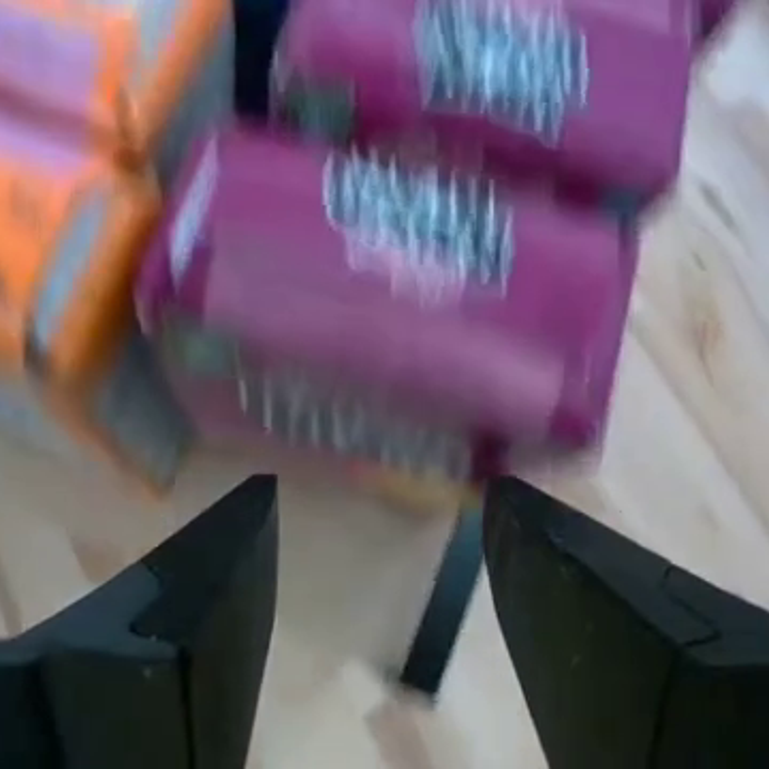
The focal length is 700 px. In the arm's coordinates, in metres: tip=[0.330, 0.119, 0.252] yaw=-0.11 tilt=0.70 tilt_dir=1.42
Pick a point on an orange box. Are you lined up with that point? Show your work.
Orange box: pixel (101, 63)
Where the gripper would land if it went straight down: (344, 567)
Gap right in the picture ≈ -0.048 m
Gap up in the picture ≈ 0.068 m
Picture right, in the arm's axes = (cos(yaw), sin(yaw)) = (cos(-0.11), sin(-0.11)) = (0.994, -0.110)
Picture up, in the arm's axes = (-sin(yaw), cos(yaw)) = (0.110, 0.994)
Move = gap right × picture right + gap up × picture up = -0.048 × (0.994, -0.110) + 0.068 × (0.110, 0.994) = (-0.040, 0.073) m
New position = tip + move = (0.330, 0.119) + (-0.040, 0.073) = (0.290, 0.192) m
Length of the move = √((-0.040)² + 0.073²) = 0.083 m
Lined up (within 0.02 m)? 0.083 ≥ 0.02, so no
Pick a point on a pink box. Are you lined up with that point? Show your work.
Pink box: pixel (385, 300)
Where the gripper would land if it went straight down: (344, 567)
Gap right in the picture ≈ -0.002 m
Gap up in the picture ≈ 0.028 m
Picture right, in the arm's axes = (cos(yaw), sin(yaw)) = (cos(-0.11), sin(-0.11)) = (0.994, -0.110)
Picture up, in the arm's axes = (-sin(yaw), cos(yaw)) = (0.110, 0.994)
Move = gap right × picture right + gap up × picture up = -0.002 × (0.994, -0.110) + 0.028 × (0.110, 0.994) = (0.001, 0.028) m
New position = tip + move = (0.330, 0.119) + (0.001, 0.028) = (0.331, 0.147) m
Length of the move = √(0.001² + 0.028²) = 0.028 m
Lined up (within 0.02 m)? 0.028 ≥ 0.02, so no
